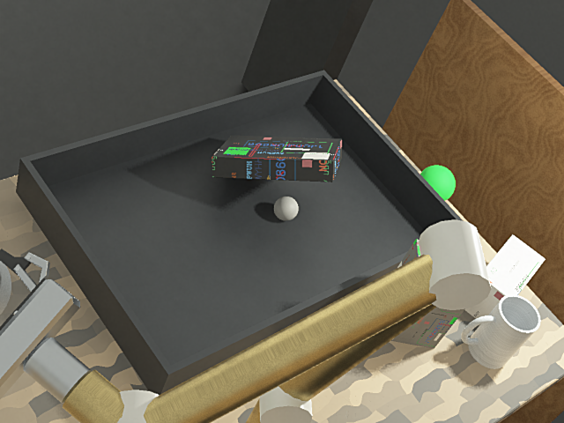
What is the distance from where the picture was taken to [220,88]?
3.108 meters

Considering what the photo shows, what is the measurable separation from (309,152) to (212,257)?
0.741 feet

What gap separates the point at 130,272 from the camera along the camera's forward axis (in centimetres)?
133.8

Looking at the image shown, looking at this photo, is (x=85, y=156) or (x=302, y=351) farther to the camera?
(x=85, y=156)

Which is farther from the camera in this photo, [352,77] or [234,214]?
[352,77]

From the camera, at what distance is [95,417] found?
0.850m

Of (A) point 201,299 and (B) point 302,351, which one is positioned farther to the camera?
(A) point 201,299

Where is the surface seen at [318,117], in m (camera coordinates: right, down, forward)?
(0.068, -0.173, 1.691)

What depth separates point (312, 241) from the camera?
1485 mm

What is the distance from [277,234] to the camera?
1472 millimetres

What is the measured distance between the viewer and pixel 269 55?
9.812 feet

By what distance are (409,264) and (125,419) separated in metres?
0.304

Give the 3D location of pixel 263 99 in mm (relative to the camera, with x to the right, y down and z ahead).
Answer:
(-31, -196, 1595)

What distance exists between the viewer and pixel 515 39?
3.878m

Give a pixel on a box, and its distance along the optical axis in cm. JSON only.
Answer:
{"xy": [508, 274], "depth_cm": 145.7}

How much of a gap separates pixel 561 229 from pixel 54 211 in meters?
1.024

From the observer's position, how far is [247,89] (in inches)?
123.86

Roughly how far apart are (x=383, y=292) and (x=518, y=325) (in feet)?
2.080
